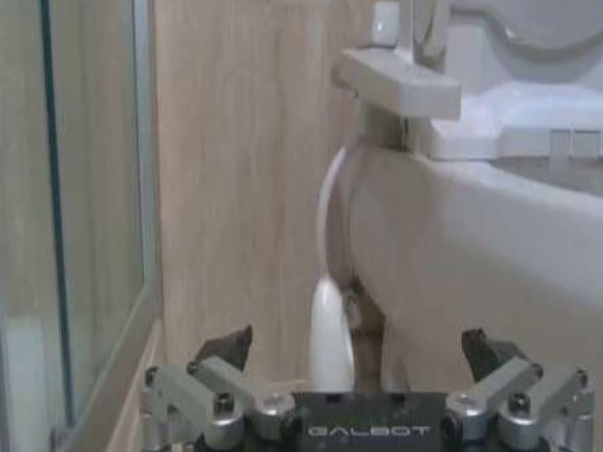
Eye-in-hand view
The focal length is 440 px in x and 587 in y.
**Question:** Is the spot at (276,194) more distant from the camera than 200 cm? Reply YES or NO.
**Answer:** NO

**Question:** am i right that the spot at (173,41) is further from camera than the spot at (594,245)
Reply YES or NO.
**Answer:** YES

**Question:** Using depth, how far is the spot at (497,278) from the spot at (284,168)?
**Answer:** 55.1 cm

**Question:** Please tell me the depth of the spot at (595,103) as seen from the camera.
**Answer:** 59.2 cm

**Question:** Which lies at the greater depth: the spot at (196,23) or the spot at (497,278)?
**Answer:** the spot at (196,23)

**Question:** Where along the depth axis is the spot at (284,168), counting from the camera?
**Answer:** 89.8 cm

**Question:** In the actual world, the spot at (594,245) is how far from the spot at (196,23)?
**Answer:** 71.6 cm

